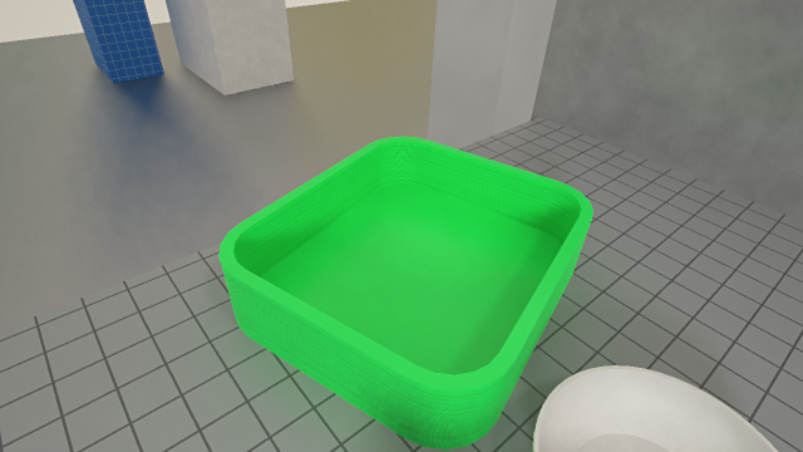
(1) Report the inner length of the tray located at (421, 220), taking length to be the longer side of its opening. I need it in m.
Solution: 0.186 m
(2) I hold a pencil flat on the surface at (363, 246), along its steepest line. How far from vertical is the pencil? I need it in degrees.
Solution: 90°
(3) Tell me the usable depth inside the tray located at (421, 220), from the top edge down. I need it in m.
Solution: 0.041 m
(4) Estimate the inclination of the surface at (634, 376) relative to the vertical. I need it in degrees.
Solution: 10°
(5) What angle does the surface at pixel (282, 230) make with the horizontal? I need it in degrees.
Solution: 90°
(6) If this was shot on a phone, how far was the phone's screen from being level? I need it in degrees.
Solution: 53°
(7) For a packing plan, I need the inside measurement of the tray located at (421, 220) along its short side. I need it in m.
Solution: 0.162 m
